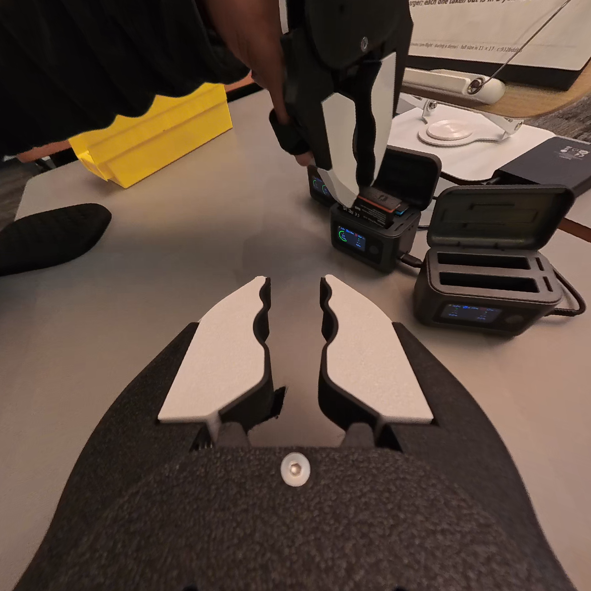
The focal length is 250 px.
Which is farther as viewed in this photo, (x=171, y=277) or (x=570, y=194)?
(x=171, y=277)

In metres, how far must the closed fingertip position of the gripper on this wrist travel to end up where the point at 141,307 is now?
0.212

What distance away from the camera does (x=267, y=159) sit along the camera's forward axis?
432 millimetres

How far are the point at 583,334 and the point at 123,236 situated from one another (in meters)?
0.507

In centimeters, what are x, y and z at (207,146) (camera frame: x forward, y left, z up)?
(51.1, 18.2, 30.8)

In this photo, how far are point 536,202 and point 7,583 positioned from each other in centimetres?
41.0

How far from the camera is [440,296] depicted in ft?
0.558

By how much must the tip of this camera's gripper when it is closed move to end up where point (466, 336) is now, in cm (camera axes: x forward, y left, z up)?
(5.2, -13.5, -4.1)

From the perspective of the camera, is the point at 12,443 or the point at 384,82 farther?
the point at 12,443

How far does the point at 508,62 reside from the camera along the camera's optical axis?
20.6 centimetres

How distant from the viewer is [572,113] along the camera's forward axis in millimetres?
1693

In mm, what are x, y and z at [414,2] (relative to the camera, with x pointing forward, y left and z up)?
(256, -123, 302)

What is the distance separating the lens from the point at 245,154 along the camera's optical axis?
1.506 feet

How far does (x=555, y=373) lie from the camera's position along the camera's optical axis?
6.76 inches

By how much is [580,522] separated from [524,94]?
299 millimetres

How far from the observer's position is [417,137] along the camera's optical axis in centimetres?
38.6

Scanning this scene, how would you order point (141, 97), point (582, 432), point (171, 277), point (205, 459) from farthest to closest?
point (171, 277)
point (141, 97)
point (582, 432)
point (205, 459)

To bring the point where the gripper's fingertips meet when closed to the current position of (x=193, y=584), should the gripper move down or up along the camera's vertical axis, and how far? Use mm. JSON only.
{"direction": "down", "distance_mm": 52}

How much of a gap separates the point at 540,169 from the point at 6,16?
1.446 ft

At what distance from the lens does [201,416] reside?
0.063 meters

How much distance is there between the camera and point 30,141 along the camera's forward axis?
0.678 feet

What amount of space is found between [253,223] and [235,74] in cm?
16.3

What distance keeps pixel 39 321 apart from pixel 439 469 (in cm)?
39.7

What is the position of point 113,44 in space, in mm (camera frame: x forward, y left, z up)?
(156, 115, 158)

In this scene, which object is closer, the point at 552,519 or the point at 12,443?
the point at 552,519

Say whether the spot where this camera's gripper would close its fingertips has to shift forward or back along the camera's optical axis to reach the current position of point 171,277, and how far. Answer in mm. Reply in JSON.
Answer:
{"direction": "forward", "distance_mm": 147}

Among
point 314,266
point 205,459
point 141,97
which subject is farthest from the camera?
point 314,266
